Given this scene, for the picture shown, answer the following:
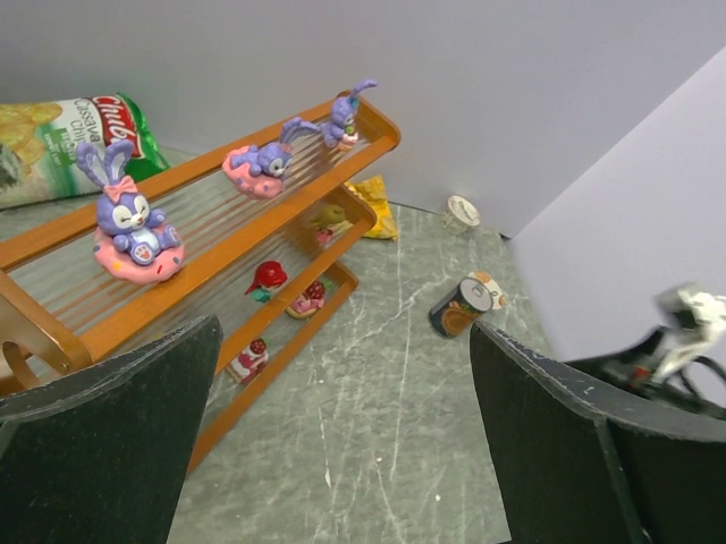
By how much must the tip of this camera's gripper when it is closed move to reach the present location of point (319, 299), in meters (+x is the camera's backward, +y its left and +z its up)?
(-0.575, 0.063, -0.023)

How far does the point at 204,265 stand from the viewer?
1.162 feet

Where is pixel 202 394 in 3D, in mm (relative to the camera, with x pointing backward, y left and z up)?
(-135, 49, -37)

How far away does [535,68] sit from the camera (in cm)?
81.4

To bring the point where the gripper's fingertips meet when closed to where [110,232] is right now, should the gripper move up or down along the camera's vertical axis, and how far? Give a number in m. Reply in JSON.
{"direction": "up", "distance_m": 0.046}

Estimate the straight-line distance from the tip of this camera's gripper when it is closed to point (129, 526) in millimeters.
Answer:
79

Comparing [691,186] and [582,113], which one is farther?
[582,113]

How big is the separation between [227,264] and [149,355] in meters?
0.27

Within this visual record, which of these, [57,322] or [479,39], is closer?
[57,322]

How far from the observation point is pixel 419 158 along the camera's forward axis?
95.9 centimetres

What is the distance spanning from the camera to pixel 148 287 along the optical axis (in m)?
0.33

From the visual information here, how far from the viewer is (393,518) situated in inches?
24.00

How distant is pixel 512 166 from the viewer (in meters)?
1.01

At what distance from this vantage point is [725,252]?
30.89 inches

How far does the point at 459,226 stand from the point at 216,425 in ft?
2.40

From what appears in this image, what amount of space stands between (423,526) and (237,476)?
0.899ft

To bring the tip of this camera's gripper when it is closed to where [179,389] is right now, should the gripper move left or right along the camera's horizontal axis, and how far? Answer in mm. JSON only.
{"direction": "left", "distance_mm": 43}

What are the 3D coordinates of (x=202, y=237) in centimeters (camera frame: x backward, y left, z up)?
(-37.4, 13.4, 3.2)

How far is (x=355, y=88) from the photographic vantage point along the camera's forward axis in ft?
1.64

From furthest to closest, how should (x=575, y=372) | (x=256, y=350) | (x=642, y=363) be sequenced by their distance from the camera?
(x=256, y=350) → (x=642, y=363) → (x=575, y=372)

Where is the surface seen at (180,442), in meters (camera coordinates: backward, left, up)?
(-0.119, 0.049, -0.045)

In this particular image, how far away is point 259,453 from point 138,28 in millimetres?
632

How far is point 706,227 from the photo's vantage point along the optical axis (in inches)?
32.13

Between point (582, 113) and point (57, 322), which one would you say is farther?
point (582, 113)

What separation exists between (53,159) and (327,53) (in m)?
0.44

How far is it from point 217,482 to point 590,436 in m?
0.56

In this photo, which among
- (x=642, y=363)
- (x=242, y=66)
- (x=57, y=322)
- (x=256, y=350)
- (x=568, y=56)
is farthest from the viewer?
(x=568, y=56)
